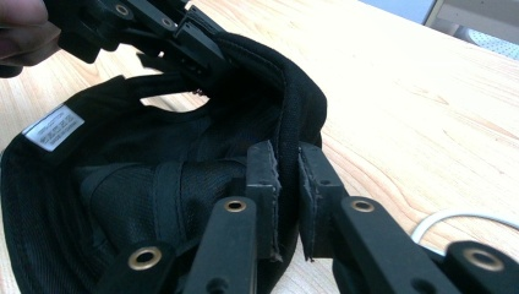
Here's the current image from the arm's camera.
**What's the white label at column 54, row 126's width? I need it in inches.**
Probably around 0.7in.

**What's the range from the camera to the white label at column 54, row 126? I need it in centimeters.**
18.6cm or so.

